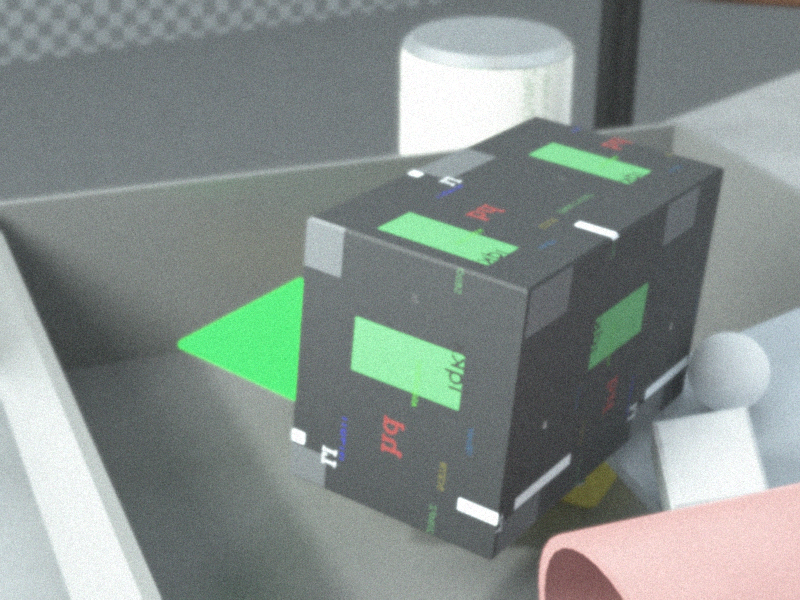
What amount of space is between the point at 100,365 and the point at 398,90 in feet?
8.092

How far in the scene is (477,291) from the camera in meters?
0.382

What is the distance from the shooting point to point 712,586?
1.060 feet

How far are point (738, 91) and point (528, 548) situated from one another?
2.683m

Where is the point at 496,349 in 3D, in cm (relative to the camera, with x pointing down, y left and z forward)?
(1.2, -2.4, 38.5)

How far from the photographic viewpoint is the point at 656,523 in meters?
0.344

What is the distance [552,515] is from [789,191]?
0.173 metres

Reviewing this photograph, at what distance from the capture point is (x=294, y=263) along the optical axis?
63.4 cm

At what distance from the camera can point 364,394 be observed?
0.413m

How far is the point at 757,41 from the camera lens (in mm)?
3414

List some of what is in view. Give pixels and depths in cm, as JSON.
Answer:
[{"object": "box", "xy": [497, 326], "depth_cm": 38.2}]

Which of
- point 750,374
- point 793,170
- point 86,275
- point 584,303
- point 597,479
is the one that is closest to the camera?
point 584,303

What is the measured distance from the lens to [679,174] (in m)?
0.461

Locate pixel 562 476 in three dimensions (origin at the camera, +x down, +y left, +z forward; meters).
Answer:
(0.049, -0.045, 0.432)

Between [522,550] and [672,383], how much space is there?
7.3cm

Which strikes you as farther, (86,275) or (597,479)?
(86,275)

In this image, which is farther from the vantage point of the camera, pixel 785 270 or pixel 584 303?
pixel 785 270

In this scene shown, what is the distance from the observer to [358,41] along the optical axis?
11.062ft
